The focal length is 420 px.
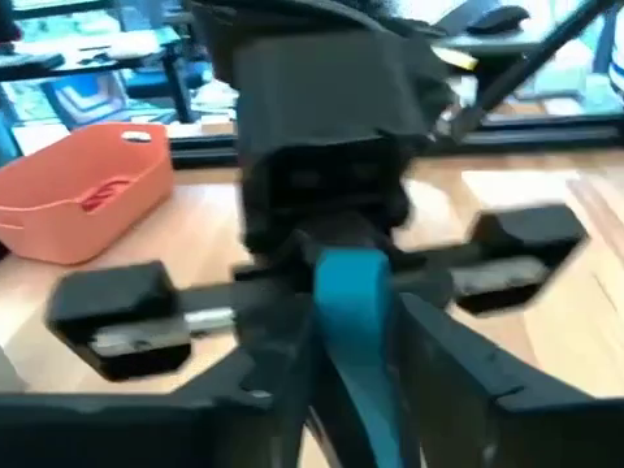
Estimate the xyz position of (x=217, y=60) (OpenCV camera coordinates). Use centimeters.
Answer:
(-3.6, -6.7, 16.3)

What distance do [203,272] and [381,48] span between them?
318 millimetres

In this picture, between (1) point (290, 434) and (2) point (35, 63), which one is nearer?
(1) point (290, 434)

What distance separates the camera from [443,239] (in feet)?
1.278

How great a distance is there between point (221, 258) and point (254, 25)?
0.944 feet

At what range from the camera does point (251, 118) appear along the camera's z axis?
12.2 centimetres

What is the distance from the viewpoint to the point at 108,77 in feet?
10.215

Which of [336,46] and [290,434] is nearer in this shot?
[290,434]

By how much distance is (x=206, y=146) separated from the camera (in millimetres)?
607

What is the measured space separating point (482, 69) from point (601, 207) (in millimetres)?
376

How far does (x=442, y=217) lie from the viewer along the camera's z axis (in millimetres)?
419

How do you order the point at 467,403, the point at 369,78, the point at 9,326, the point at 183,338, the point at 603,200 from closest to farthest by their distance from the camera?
the point at 467,403 < the point at 369,78 < the point at 183,338 < the point at 9,326 < the point at 603,200

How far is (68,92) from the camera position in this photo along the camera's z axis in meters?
3.022

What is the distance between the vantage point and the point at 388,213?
14.9cm

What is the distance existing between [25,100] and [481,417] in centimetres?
408.7

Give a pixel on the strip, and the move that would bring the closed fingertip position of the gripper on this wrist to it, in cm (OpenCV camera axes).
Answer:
(355, 325), offset (-0.2, 0.2, -1.0)

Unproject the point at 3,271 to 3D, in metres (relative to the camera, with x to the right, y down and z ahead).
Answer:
(-0.324, 0.039, 0.444)

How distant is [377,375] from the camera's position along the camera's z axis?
0.102m
